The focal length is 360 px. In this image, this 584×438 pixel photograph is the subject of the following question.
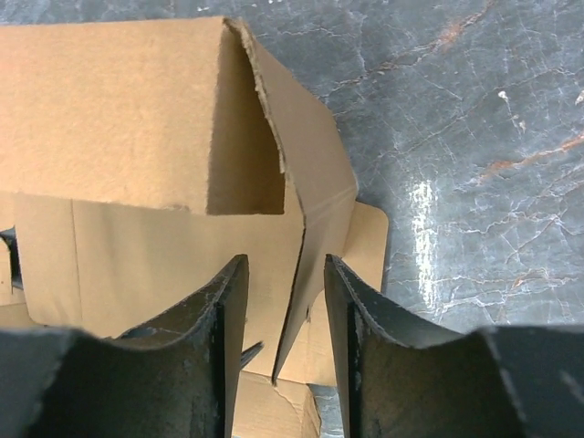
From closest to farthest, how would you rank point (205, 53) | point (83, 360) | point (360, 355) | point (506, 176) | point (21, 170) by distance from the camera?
point (83, 360)
point (360, 355)
point (205, 53)
point (21, 170)
point (506, 176)

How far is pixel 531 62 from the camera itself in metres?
0.238

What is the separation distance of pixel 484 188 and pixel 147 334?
258 mm

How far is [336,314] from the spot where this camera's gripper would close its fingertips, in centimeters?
4.3

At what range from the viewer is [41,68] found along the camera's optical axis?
0.123 m

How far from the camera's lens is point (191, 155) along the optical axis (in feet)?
0.353

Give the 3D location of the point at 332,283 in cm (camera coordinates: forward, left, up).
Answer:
(12.2, -1.4, -2.2)

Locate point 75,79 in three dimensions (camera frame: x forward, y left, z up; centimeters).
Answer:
(11.9, 7.2, 4.7)

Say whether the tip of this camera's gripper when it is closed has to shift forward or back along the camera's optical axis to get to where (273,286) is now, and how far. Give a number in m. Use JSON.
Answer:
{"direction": "forward", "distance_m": 0.163}

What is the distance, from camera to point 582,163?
24.1 centimetres

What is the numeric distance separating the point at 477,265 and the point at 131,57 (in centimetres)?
26.5

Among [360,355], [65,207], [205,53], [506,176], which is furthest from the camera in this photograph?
[65,207]

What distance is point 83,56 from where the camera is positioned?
11.8 cm

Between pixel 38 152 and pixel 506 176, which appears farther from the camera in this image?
pixel 506 176

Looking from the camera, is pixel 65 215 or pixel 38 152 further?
pixel 65 215

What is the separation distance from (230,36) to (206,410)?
102 millimetres

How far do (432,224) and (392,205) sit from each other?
3.3 cm

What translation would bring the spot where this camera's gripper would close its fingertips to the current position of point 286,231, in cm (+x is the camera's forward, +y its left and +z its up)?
(14.9, 0.1, 0.8)

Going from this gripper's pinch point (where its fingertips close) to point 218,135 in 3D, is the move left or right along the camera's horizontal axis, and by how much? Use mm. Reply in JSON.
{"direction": "left", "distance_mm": 20}

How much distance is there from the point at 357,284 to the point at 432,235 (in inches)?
7.48

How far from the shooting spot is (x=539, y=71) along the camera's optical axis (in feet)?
0.780

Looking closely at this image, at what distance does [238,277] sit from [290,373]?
0.246 metres

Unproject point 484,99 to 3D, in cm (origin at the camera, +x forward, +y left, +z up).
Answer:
(24.9, -13.7, 8.5)

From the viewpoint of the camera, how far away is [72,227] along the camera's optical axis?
1.132ft

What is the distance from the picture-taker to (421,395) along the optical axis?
0.166ft

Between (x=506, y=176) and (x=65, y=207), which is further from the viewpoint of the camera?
(x=65, y=207)

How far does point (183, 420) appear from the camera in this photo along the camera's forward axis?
2.56 inches
